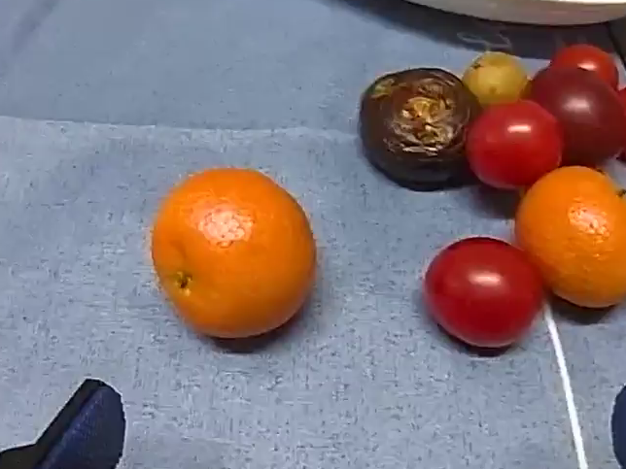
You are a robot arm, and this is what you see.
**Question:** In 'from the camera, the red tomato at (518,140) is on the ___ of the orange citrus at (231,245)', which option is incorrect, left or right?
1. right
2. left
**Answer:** 2.

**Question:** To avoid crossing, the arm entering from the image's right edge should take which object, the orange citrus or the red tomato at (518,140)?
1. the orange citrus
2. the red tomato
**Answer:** 2.

